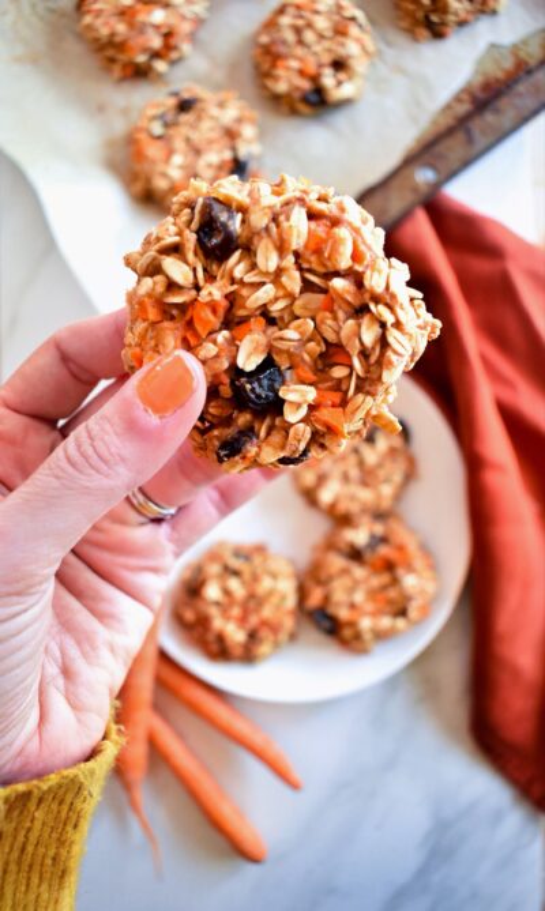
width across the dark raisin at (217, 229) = 0.9 centimetres
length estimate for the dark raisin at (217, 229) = 1.5 centimetres
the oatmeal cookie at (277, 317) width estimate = 7.2 centimetres
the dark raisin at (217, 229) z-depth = 31.9 centimetres
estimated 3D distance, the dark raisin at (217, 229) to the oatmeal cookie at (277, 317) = 2.4 centimetres
